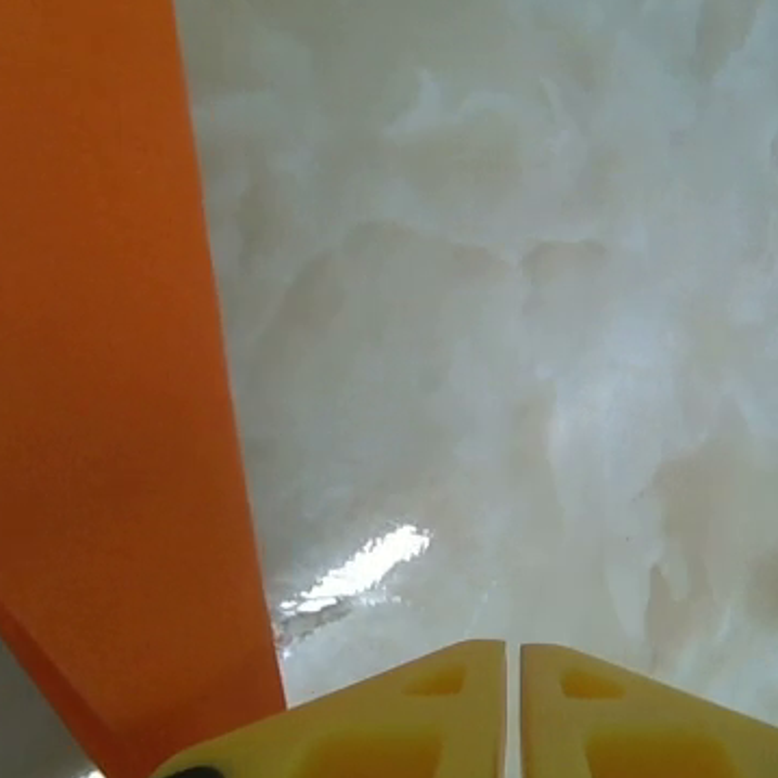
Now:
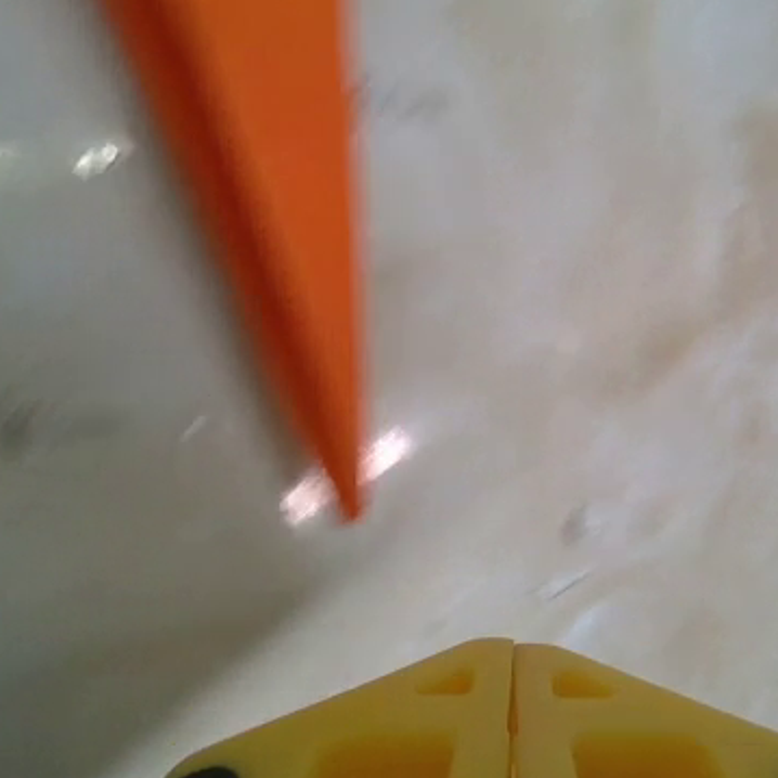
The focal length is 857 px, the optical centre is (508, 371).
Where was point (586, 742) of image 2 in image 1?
on the gripper
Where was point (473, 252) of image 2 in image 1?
hidden
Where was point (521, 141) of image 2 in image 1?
[425, 602]
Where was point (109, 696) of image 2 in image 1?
out of view
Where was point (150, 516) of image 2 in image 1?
out of view
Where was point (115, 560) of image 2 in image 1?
out of view
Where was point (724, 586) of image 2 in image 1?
out of view
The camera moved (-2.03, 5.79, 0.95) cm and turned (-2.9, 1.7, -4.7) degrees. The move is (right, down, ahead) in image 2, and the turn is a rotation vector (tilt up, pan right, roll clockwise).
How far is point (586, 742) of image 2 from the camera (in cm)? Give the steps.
Match in image 1: it moves with the camera, so can't triangulate
Estimated depth ≈ 7.0 cm
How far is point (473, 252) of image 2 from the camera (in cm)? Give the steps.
Match in image 1: hidden, so can't triangulate
Estimated depth ≈ 11.4 cm
